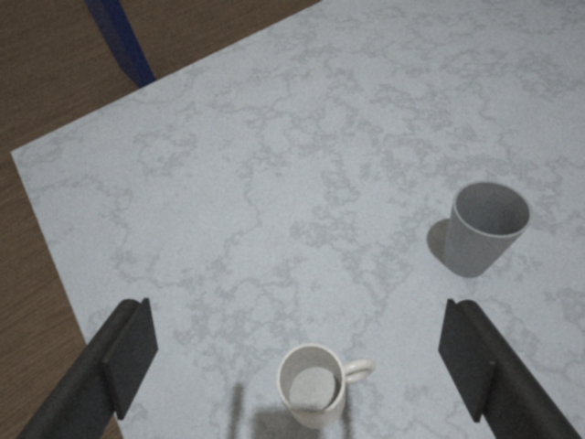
What depth does the camera see the point at (455, 405) at? No need to be exact. -> About 389 mm
Tell me how far into the scene the cup @ (485, 216) sits, measured from the camera. No need to be exact. -> About 456 mm
Distance from camera to the mug @ (317, 383): does it exceed 240 mm? -> Yes
